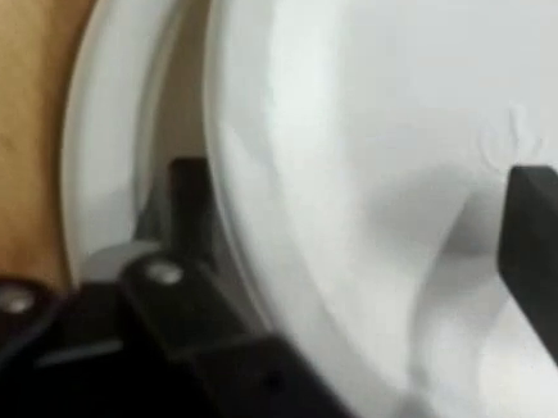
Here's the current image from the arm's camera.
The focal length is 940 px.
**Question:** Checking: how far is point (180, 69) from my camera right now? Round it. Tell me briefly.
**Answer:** Point (180, 69) lies at roughly 16 cm from the camera.

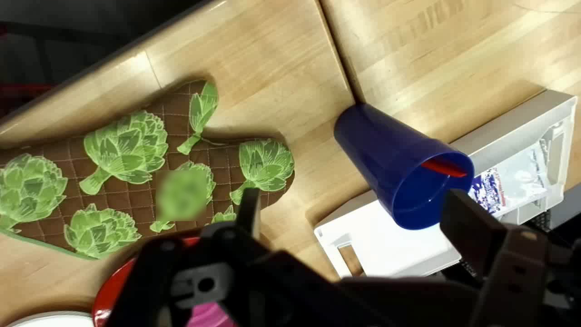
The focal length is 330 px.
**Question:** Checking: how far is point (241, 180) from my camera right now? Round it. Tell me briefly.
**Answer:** Point (241, 180) lies at roughly 37 cm from the camera.

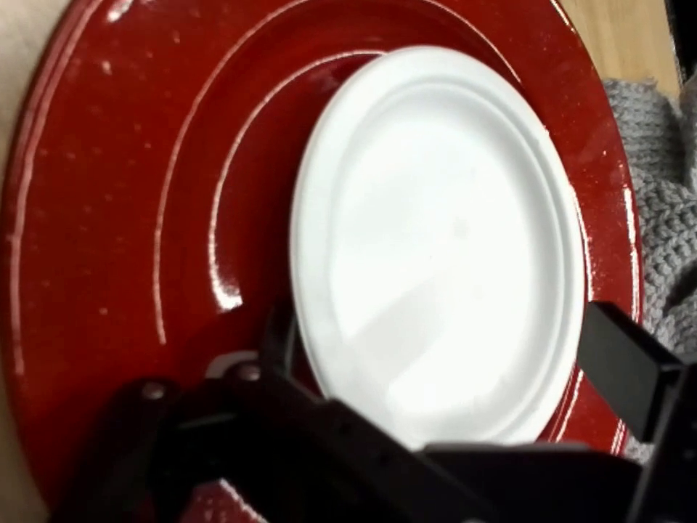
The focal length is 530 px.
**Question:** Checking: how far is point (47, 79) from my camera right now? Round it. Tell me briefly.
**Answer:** Point (47, 79) lies at roughly 11 cm from the camera.

